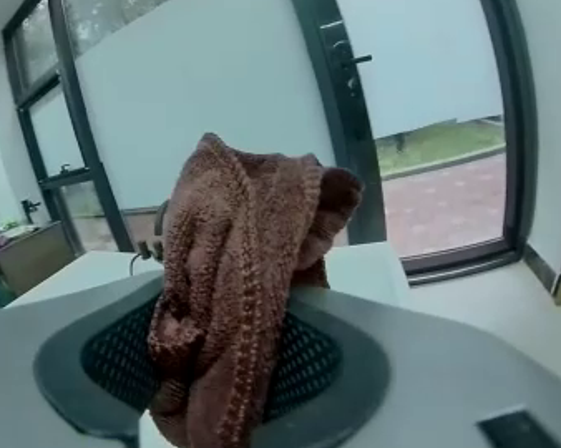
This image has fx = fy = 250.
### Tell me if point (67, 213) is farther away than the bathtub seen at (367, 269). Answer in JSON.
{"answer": true}

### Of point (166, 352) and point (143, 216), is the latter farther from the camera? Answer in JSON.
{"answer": true}

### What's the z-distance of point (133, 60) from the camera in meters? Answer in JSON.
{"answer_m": 1.003}

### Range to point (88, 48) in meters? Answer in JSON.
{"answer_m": 0.983}

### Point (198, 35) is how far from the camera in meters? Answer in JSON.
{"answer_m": 0.918}

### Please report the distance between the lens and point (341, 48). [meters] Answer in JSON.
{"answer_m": 0.867}

